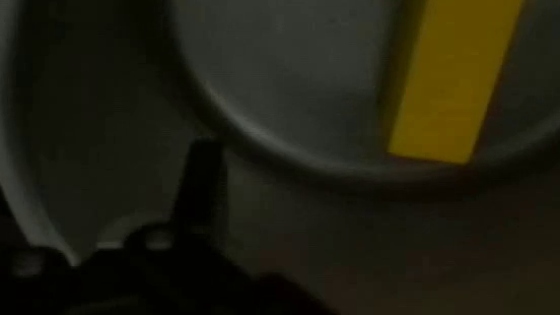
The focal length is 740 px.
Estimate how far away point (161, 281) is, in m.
0.107
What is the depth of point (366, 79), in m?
0.255
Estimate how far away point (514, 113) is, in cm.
25.8
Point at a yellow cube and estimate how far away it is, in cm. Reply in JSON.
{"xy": [470, 28], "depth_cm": 20.8}
